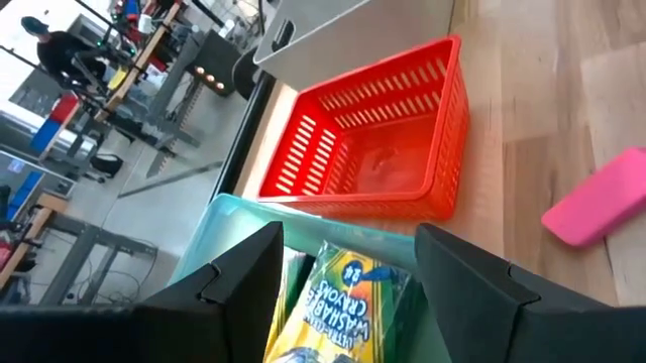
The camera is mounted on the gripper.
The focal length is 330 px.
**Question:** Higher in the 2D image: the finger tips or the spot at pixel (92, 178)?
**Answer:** The spot at pixel (92, 178)

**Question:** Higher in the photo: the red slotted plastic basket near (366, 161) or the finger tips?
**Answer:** The red slotted plastic basket near (366, 161)

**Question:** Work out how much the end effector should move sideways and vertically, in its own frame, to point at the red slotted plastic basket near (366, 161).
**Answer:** Right by 0.025 m, down by 0.023 m

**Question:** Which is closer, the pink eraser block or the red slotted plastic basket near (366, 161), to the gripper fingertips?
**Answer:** The pink eraser block

